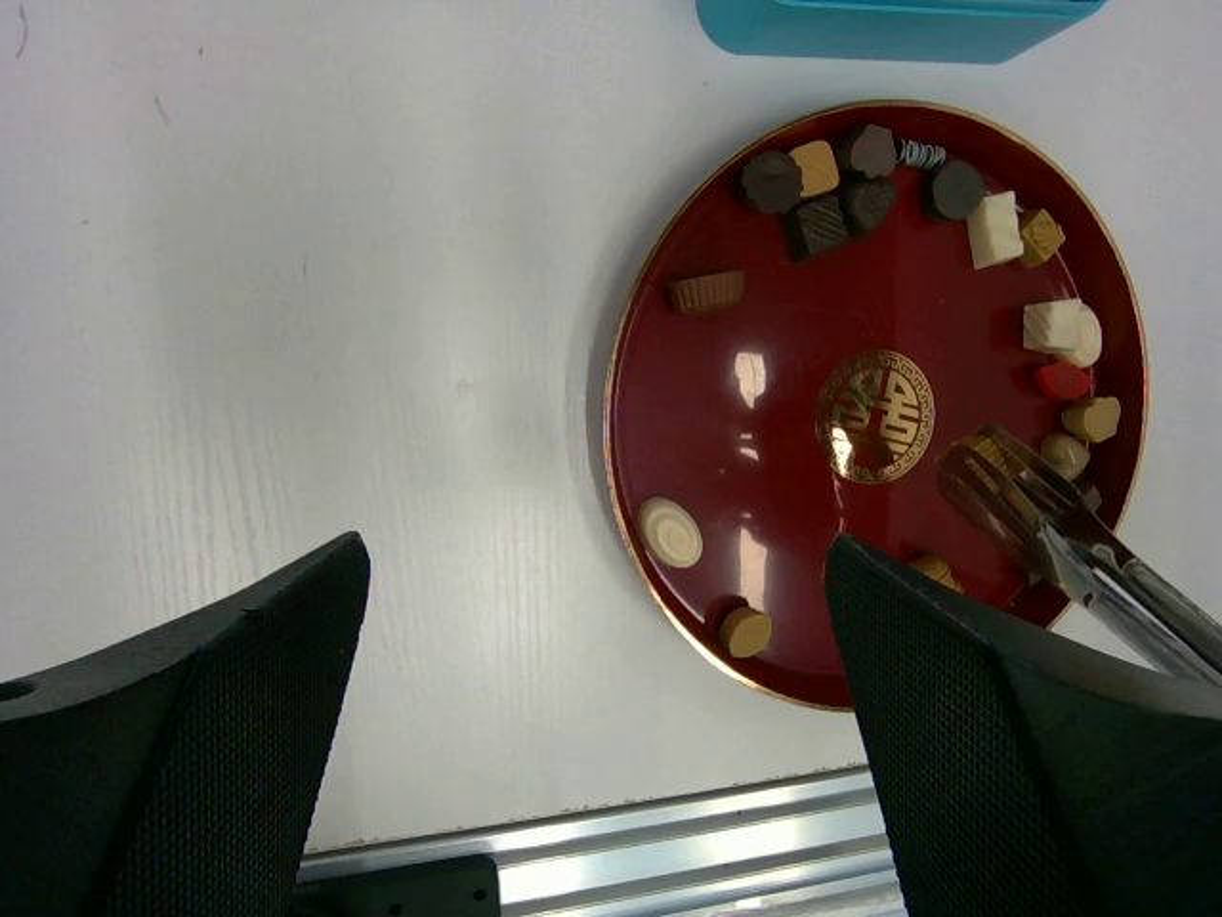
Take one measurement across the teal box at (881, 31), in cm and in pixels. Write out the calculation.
Physical span ≈ 16.5 cm
Edges: (707, 31), (1058, 31)
Apparent span = 1058 − 707 = 351 px
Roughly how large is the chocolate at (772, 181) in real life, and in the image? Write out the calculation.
Physical span ≈ 2.8 cm
Edges: (772, 151), (772, 213)
Apparent span = 213 − 151 = 62 px
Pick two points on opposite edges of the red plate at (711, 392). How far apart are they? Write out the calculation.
Physical span ≈ 23.2 cm
Edges: (766, 138), (935, 552)
Apparent span = √((935 − 766)² + (552 − 138)²) = 447 px
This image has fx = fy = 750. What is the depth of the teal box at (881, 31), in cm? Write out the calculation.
Depth = focal length × physical span ÷ apparent span = 750 × 16.5 ÷ 351 = 35.3 cm
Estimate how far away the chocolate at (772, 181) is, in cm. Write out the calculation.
Depth = focal length × physical span ÷ apparent span = 750 × 2.8 ÷ 62 = 33.9 cm
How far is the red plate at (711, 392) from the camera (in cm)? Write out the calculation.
Depth = focal length × physical span ÷ apparent span = 750 × 23.2 ÷ 447 = 38.9 cm
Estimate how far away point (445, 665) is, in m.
0.35
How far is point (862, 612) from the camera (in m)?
0.13
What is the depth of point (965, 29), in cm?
33.8
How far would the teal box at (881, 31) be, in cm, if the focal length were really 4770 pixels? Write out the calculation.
Depth = focal length × physical span ÷ apparent span = 4770 × 16.5 ÷ 351 = 224.2 cm
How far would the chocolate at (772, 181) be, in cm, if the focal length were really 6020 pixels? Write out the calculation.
Depth = focal length × physical span ÷ apparent span = 6020 × 2.8 ÷ 62 = 271.9 cm
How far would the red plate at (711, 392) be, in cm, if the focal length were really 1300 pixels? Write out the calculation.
Depth = focal length × physical span ÷ apparent span = 1300 × 23.2 ÷ 447 = 67.5 cm
